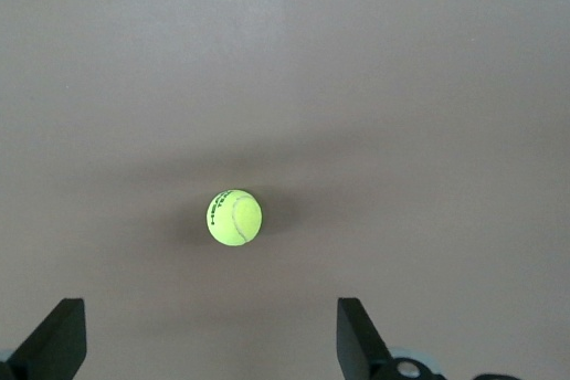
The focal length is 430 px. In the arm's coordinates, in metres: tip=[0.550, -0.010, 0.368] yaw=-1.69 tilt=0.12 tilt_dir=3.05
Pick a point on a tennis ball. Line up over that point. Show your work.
Tennis ball: pixel (234, 219)
Spot straight below the gripper: (230, 133)
Gap right in the image ≈ 0.004 m
Gap up in the image ≈ -0.088 m
Image right, in the arm's axes = (cos(yaw), sin(yaw)) = (cos(-1.69), sin(-1.69)) = (-0.119, -0.993)
Image up, in the arm's axes = (-sin(yaw), cos(yaw)) = (0.993, -0.119)
Move = gap right × image right + gap up × image up = 0.004 × (-0.119, -0.993) + (-0.088) × (0.993, -0.119) = (-0.088, 0.006) m
Goal = tip + move = (0.550, -0.010) + (-0.088, 0.006) = (0.462, -0.004) m
Distance to move = √((-0.088)² + 0.006²) = 0.088 m
Already lined up (within 0.02 m)? 0.088 ≥ 0.02, so no
